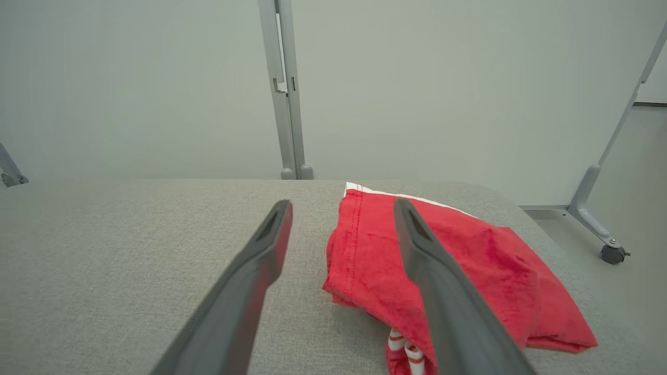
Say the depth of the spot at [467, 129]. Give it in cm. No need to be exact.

Estimated at 70 cm.

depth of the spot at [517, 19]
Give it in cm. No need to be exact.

Roughly 56 cm.

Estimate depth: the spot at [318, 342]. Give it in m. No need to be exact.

That's 0.21 m.

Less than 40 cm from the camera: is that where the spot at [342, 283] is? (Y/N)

Y

